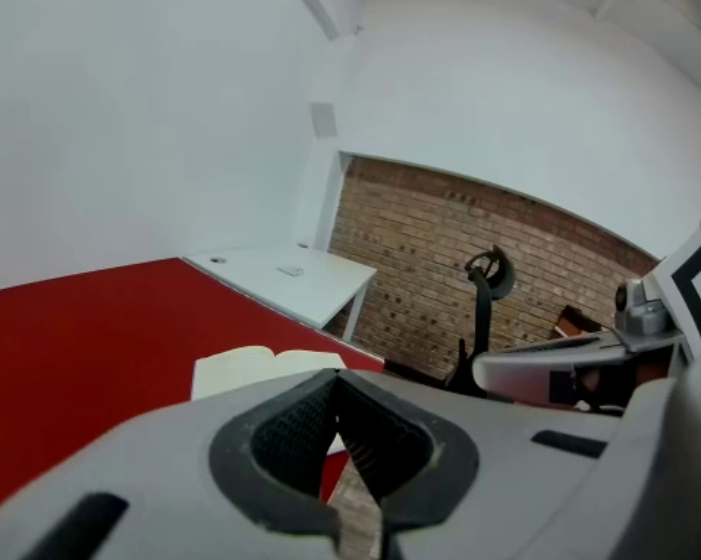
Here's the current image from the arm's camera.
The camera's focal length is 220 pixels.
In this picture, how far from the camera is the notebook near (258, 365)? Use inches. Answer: 14 inches
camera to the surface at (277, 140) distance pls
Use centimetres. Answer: 95 centimetres
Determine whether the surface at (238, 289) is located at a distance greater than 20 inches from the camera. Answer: yes
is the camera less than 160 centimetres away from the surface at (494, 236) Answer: yes
